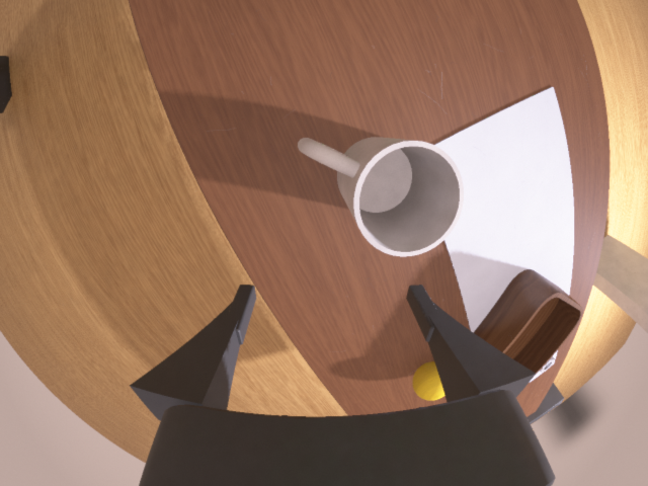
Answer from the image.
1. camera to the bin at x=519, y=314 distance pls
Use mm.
237
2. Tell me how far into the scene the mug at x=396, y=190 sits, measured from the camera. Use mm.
212
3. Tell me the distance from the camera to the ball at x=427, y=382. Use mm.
278
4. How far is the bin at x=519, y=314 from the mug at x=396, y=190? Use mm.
219
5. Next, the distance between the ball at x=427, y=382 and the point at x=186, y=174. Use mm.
874
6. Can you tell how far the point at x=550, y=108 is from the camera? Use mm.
179
